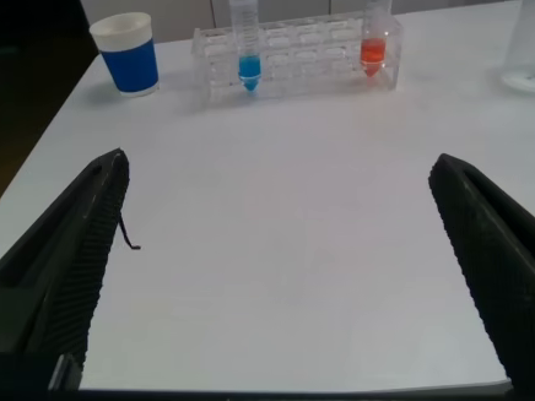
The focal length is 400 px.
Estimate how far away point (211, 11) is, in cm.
132.8
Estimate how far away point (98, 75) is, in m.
0.60
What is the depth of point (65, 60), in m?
2.75
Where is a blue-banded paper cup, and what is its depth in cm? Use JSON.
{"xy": [122, 33], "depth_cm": 47.1}
